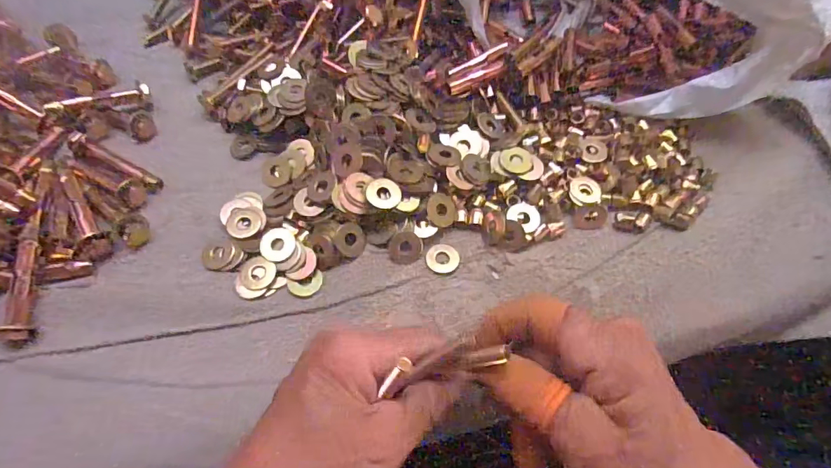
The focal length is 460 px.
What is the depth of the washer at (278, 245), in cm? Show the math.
Endpoints: (259, 245), (296, 245)
True span: about 2.3 cm
Apparent span = 296 - 259 = 37 px
Distance = focal length * true span / apparent span = 460 * 2.3 / 37 = 28.6 cm
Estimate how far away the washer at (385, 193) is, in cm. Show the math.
Endpoints: (365, 194), (402, 194)
True span: about 2.2 cm
Apparent span = 402 - 365 = 37 px
Distance = focal length * true span / apparent span = 460 * 2.2 / 37 = 27.4 cm
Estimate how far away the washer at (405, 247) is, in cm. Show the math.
Endpoints: (387, 247), (422, 247)
True span: about 2.2 cm
Apparent span = 422 - 387 = 35 px
Distance = focal length * true span / apparent span = 460 * 2.2 / 35 = 28.9 cm
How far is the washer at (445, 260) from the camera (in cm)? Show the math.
Endpoints: (424, 259), (460, 259)
True span: about 2.2 cm
Apparent span = 460 - 424 = 36 px
Distance = focal length * true span / apparent span = 460 * 2.2 / 36 = 28.1 cm
